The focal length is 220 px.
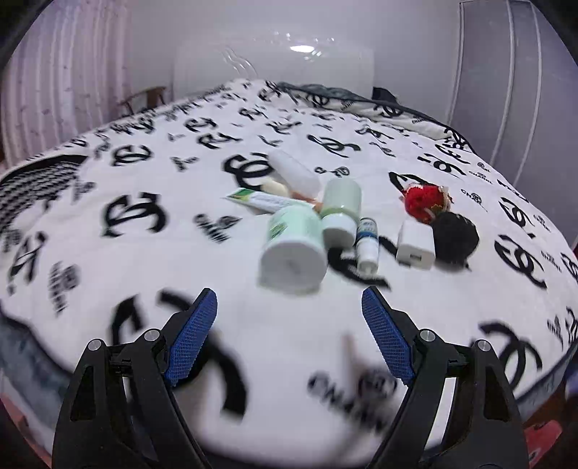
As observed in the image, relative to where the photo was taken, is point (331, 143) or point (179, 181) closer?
point (179, 181)

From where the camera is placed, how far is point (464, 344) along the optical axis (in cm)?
11.9

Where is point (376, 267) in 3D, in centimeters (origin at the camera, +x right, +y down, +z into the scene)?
(7.5, 2.9, 18.2)

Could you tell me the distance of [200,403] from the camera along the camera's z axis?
92 mm

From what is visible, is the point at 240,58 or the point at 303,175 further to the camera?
the point at 240,58

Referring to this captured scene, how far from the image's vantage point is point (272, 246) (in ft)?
0.475

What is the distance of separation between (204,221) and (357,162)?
0.263 metres

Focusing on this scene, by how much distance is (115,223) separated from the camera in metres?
0.207

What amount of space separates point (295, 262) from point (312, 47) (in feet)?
6.768

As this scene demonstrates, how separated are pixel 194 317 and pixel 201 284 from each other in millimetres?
77

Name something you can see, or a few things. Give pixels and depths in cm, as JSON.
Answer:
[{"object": "logo-print blanket", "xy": [151, 274], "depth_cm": 15.8}, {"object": "green-and-white tube", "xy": [267, 200], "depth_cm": 25.5}, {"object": "little blue-and-white tube", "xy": [367, 241], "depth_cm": 19.9}, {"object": "white charger block", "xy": [415, 245], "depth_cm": 19.2}, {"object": "pale green bottle", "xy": [292, 248], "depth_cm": 14.4}, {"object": "white cap", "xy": [339, 218], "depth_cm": 20.4}]

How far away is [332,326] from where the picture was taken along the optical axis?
5.47 inches

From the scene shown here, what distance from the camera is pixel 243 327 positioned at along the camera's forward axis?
135 mm

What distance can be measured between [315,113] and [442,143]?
474mm

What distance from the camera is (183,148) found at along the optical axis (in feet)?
1.283

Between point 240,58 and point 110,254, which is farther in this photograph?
point 240,58

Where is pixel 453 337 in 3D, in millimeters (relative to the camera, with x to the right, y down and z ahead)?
(127, 81, 125)

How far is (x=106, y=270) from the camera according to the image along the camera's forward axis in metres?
0.148
